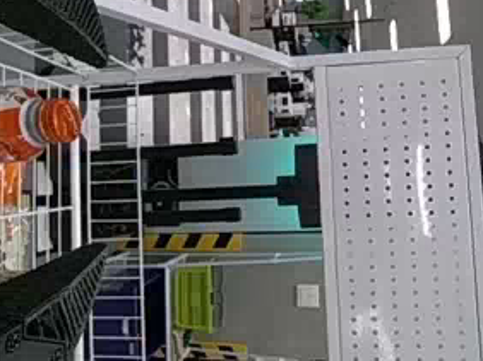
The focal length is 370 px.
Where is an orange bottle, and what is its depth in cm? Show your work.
Pixel: (2, 124)
Endpoints: (10, 88), (13, 159)
Size in the image = √((13 - 10)² + (159 - 88)²) = 71 px
Real size ≈ 6.0 cm
Depth = focal length × real size / size in the image = 370 × 6.0 / 71 = 31.3 cm
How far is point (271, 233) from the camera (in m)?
2.134
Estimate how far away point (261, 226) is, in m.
2.145
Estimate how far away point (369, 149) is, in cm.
46.4
